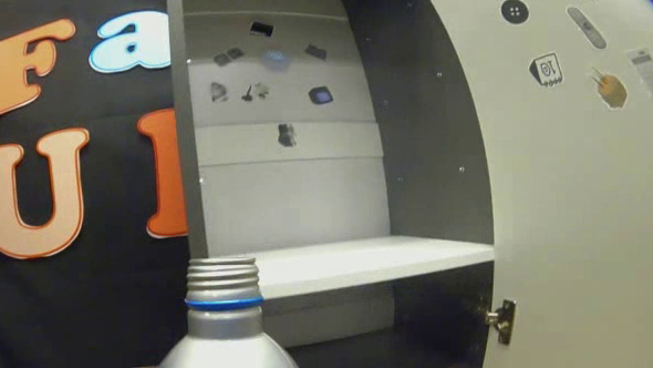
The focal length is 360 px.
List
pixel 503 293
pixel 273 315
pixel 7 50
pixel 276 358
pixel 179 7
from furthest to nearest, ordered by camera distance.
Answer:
pixel 7 50 > pixel 273 315 > pixel 503 293 > pixel 179 7 > pixel 276 358

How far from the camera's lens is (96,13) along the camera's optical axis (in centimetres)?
74.2

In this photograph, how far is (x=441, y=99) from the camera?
527 millimetres

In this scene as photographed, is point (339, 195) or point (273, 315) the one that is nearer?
point (273, 315)

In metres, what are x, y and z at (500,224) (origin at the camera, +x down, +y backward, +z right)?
(0.043, -0.407, 0.221)

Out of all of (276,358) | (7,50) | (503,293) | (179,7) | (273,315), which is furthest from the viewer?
(7,50)

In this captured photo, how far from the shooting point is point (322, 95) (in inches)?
27.33

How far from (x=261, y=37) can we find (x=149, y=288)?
65.6 centimetres

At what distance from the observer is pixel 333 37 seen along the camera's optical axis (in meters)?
0.73

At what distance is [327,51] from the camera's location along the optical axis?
2.350ft

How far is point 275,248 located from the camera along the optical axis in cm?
61.3

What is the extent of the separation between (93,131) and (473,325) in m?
0.85

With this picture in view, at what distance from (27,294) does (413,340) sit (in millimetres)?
840

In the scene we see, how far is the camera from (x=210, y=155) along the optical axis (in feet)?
1.94

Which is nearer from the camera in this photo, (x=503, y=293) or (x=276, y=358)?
(x=276, y=358)

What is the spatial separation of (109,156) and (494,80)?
748 millimetres

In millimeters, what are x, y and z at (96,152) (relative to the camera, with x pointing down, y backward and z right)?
(-105, -680, -496)

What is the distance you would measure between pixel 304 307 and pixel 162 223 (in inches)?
14.72

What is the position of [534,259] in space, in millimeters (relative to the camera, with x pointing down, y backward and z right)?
(77, -348, 242)

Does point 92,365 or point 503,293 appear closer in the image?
point 503,293

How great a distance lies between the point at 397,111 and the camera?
2.110 ft

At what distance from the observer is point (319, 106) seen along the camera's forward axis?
0.69 metres

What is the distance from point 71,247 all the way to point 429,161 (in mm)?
746
